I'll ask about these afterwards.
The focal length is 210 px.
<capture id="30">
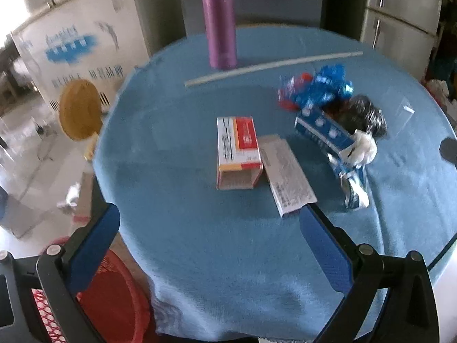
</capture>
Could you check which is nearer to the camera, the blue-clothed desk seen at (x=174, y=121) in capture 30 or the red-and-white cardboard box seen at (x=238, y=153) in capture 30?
red-and-white cardboard box
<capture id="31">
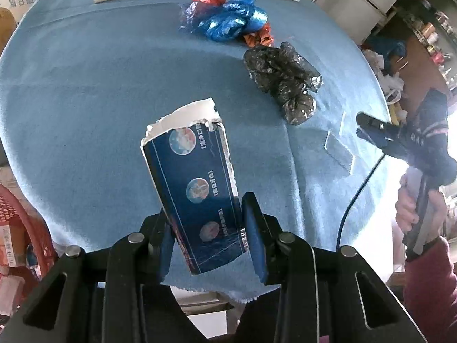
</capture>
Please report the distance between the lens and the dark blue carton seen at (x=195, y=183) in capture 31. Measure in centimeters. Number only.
9.2
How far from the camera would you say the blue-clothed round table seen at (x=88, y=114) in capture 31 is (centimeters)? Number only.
19.7
